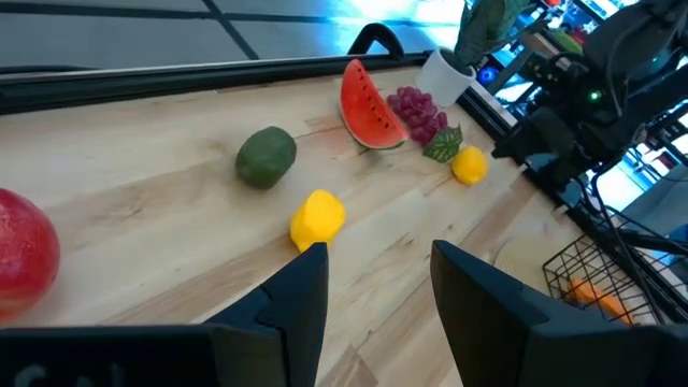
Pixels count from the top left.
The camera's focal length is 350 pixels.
Can you tell me the distance from the gripper's fingers to the watermelon slice located at x=376, y=129? Answer: 37 centimeters
How far forward along the gripper's pointing direction does the green vegetable located at x=266, y=156 sit relative to the gripper's fingertips? Answer: 23 centimeters
What lateral offset do the fingertips have to make up to be aligned with the green vegetable located at x=266, y=156? Answer: left 9 centimeters
